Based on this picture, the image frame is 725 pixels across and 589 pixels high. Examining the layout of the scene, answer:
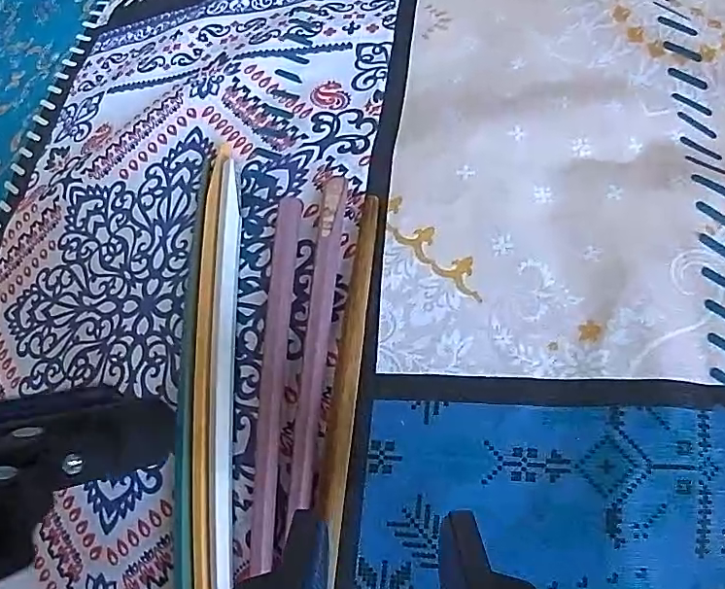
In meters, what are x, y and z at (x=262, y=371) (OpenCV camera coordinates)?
(-0.029, 0.022, 0.171)

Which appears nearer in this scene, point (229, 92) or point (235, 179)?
point (235, 179)

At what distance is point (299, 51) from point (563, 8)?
0.347 ft

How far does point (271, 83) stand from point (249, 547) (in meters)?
0.171

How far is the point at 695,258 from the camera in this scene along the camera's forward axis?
0.512 ft

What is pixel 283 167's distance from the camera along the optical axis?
0.667 ft

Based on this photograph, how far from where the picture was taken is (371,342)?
17.0 cm

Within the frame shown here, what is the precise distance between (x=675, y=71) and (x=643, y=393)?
12.0 cm

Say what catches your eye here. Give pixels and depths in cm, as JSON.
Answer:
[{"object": "brown wooden chopstick", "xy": [353, 344], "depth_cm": 17.0}]

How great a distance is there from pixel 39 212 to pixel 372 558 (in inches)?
7.75

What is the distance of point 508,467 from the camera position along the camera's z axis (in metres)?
0.147

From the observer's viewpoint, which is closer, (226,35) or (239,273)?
(239,273)

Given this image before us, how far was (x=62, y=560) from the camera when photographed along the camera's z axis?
0.167 meters

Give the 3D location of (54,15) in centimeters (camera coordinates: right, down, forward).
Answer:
(-19.3, -18.5, 31.8)

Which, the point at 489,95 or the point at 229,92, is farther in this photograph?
the point at 229,92

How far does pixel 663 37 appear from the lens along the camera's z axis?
0.609 ft

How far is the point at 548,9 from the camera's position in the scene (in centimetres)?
21.0

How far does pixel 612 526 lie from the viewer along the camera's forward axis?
133mm
